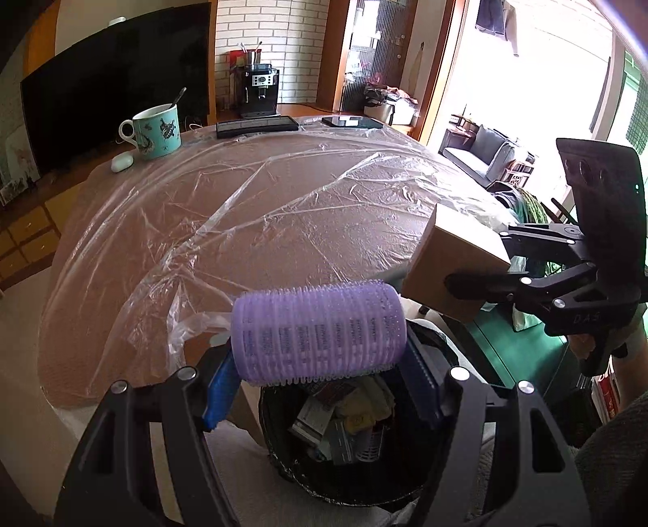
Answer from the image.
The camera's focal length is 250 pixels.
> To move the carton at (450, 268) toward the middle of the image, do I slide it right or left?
Left
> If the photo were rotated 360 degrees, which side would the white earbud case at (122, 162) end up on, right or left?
Left
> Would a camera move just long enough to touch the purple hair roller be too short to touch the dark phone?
Yes
